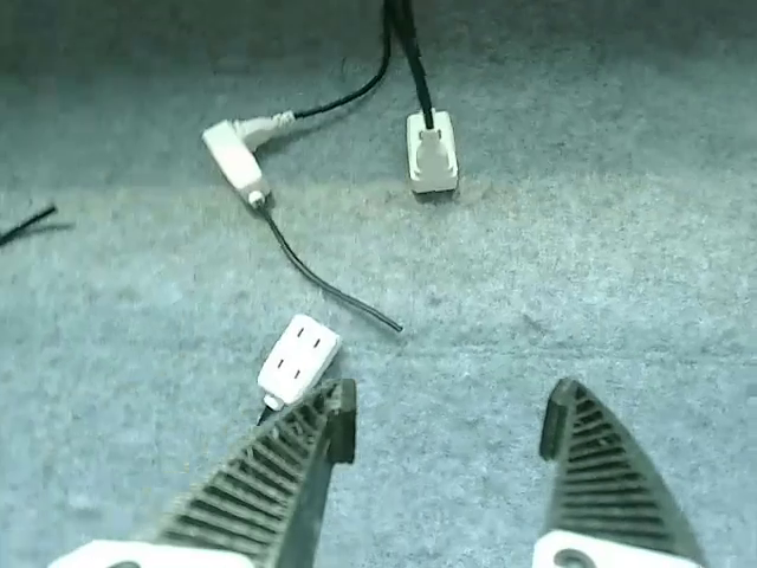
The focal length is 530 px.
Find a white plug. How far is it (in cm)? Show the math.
Location: (305, 348)
Edges: (268, 405), (321, 326)
Span in pixels = sqrt((321 - 268)**2 + (405 - 326)**2) = 95 px
Real span ~ 5.8 cm
Depth = focal length * real span / span in pixels = 530 * 5.8 / 95 = 32.4 cm
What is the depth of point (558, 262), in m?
0.329
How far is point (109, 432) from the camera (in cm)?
33.0
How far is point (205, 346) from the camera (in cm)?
33.8
